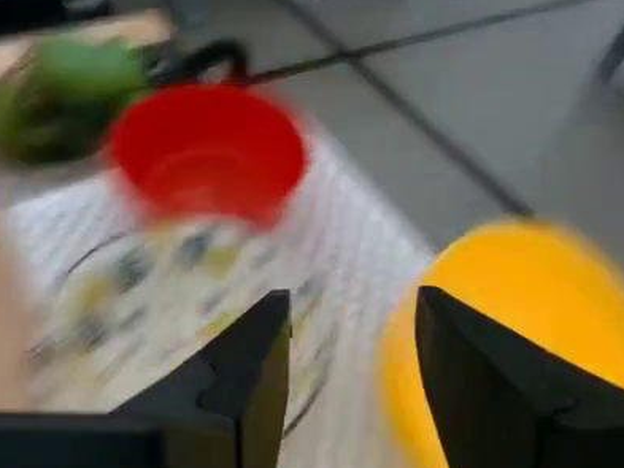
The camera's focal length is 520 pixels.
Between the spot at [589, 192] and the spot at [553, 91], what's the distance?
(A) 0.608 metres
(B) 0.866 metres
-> A
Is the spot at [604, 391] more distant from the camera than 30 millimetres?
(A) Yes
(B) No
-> A
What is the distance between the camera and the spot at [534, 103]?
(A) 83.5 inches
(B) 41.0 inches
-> A
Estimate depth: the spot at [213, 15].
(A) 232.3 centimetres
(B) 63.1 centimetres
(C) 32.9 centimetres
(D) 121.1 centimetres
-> A
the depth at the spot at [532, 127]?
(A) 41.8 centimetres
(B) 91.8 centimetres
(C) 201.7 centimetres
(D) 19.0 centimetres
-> C
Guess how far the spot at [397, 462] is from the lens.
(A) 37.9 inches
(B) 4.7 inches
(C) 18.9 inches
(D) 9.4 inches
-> D
